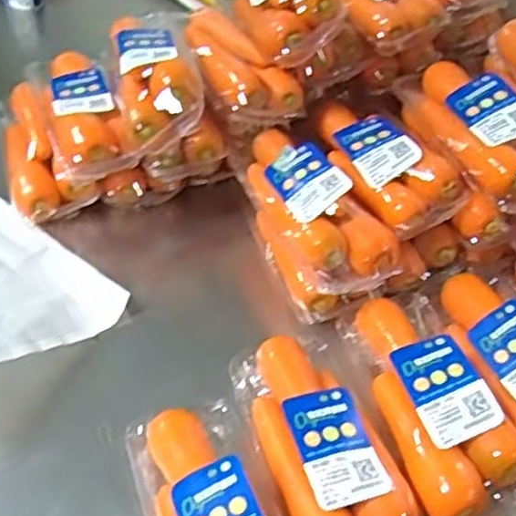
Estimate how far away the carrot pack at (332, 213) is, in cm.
70.6
